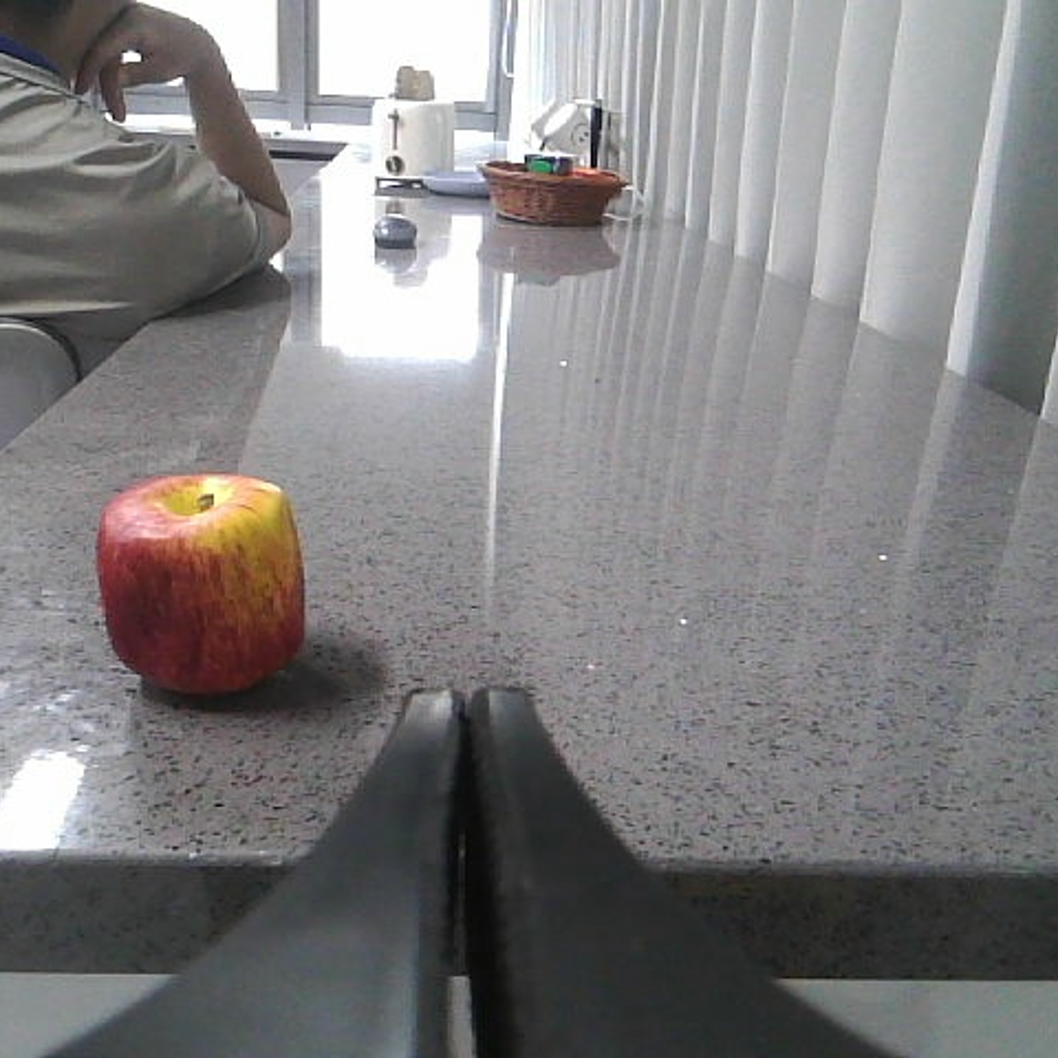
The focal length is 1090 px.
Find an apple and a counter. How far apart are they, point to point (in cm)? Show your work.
Apple: at (201, 583), depth ≈ 34.5 cm
Counter: at (737, 554), depth ≈ 51.0 cm
Difference across the image ≈ 21.0 cm
Depth difference = 51.0 - 34.5 = 16.5 cm
Straight-line distance = √(difference across the image² + depth difference²) = √(21.0² + 16.5²) = 26.7 cm
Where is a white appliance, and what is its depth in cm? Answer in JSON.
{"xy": [411, 137], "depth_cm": 219.3}
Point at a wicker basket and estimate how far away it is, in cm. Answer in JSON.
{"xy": [554, 197], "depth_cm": 173.1}
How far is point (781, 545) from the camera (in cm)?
52.2
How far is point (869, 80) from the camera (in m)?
1.09
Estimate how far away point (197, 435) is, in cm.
64.1
